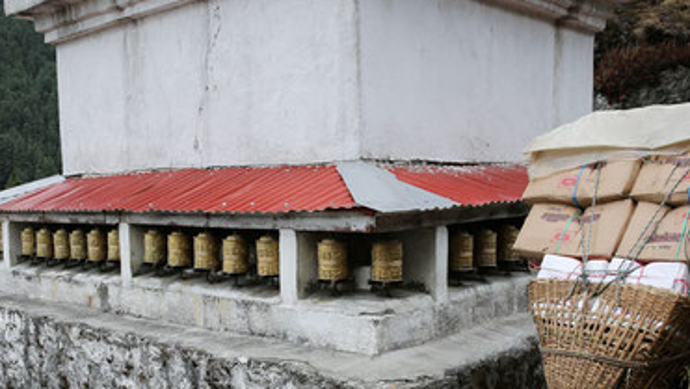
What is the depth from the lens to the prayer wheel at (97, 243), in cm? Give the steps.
Edge pixels: (96, 227), (97, 263)
True span parallel to the image plane: about 28.0 cm
Span in pixels = sqrt((97 - 96)^2 + (263 - 227)^2) = 36 px
Focal length: about 710 px
Depth = focal length * true span / span in pixels = 710 * 28.0 / 36 = 552.2 cm
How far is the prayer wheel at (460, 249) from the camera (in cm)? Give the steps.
Edge pixels: (461, 230), (461, 273)
True span parallel to the image plane: about 26.4 cm
Span in pixels = 273 - 230 = 43 px
Depth = focal length * true span / span in pixels = 710 * 26.4 / 43 = 435.9 cm
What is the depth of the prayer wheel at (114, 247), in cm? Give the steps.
Edge pixels: (113, 228), (113, 262)
True span parallel to the image plane: about 26.2 cm
Span in pixels = 262 - 228 = 34 px
Depth = focal length * true span / span in pixels = 710 * 26.2 / 34 = 547.1 cm
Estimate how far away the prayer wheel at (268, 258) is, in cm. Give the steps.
Edge pixels: (266, 234), (267, 278)
True span parallel to the image plane: about 25.6 cm
Span in pixels = sqrt((267 - 266)^2 + (278 - 234)^2) = 44 px
Depth = focal length * true span / span in pixels = 710 * 25.6 / 44 = 413.1 cm
